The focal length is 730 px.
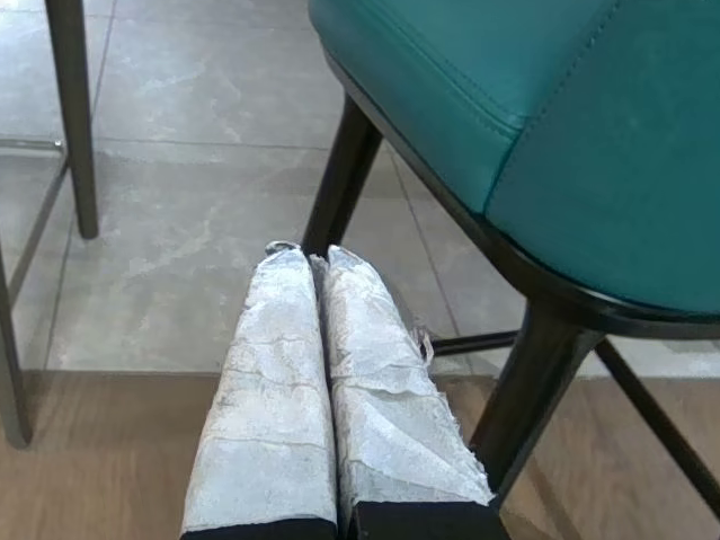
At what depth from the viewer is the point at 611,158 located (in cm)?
32.8

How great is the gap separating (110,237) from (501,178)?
0.92 metres

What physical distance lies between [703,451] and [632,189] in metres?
0.85

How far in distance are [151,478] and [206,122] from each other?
85.1 cm

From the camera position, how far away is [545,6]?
1.479ft

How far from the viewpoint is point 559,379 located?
0.45m

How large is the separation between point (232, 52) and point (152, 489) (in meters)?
1.21

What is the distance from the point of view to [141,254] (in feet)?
3.76

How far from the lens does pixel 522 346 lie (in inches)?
17.60

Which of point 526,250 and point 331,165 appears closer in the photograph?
point 526,250

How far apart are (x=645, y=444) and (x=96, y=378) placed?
74.7cm

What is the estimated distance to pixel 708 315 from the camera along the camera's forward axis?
1.225 feet

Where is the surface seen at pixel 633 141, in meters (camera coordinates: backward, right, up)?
(-0.320, 0.109, 0.051)

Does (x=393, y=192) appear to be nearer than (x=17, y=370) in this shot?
No

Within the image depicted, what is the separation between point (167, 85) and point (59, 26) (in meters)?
0.70

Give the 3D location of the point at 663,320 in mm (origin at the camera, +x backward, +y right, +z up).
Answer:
(-376, 143, -25)

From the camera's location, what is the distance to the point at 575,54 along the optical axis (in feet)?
1.07

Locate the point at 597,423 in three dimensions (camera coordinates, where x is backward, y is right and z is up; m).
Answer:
(-1.059, 0.322, -0.213)

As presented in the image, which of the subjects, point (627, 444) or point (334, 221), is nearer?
point (334, 221)

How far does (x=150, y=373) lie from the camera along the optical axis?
96.3cm

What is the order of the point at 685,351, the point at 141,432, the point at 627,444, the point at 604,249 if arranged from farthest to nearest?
the point at 685,351, the point at 627,444, the point at 141,432, the point at 604,249

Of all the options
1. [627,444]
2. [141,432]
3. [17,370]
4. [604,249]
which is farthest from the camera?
[627,444]

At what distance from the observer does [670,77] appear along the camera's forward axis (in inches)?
11.75
